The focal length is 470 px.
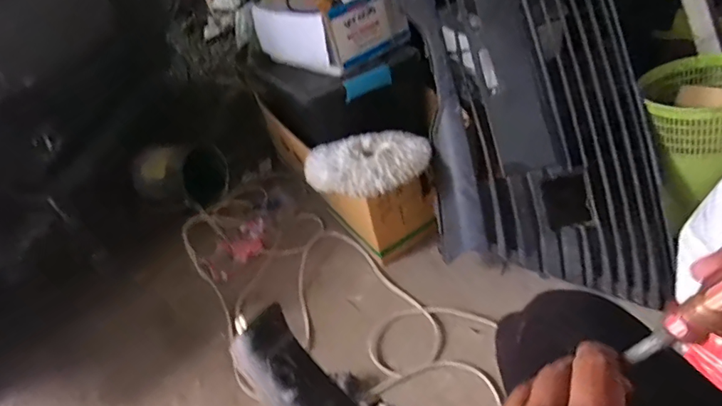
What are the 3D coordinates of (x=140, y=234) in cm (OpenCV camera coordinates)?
(-53.4, 7.7, 114.9)

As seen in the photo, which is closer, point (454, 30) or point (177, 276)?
point (454, 30)

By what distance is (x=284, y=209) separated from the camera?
1147mm

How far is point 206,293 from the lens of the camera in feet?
3.571

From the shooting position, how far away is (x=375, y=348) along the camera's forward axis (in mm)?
865

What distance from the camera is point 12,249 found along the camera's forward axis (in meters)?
0.974

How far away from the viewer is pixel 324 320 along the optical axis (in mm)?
936

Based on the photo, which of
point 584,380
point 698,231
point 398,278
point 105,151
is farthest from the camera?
point 105,151

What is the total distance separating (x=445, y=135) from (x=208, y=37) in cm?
152.7

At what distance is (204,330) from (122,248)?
29.6 cm

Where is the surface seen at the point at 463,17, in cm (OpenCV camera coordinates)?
(18.4, -33.2, 84.9)

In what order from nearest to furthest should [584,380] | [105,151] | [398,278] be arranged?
[584,380] < [398,278] < [105,151]

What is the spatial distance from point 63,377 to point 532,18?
113.5cm

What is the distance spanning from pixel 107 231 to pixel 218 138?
0.347 meters

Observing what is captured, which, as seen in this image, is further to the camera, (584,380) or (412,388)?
(412,388)

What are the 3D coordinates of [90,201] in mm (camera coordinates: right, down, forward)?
(-617, -2, 1084)

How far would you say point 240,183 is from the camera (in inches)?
49.67

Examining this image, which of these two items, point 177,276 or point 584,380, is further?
point 177,276

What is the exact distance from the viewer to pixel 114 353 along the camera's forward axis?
1.011 metres

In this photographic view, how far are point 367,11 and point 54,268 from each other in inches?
33.74

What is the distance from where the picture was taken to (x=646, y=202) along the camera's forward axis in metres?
0.817

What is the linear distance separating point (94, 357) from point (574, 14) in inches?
45.15

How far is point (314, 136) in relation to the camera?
97.0 centimetres
